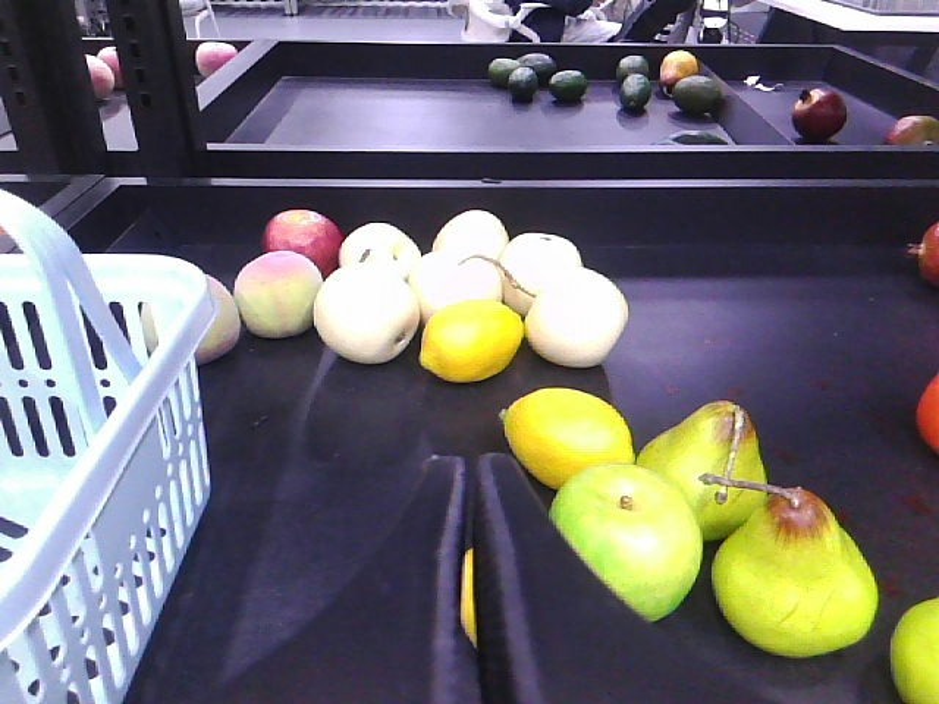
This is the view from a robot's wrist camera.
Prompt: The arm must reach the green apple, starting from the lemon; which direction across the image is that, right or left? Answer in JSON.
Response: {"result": "right"}

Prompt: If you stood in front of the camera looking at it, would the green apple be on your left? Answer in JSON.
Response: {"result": "yes"}

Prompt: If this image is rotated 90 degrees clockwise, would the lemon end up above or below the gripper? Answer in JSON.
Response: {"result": "below"}

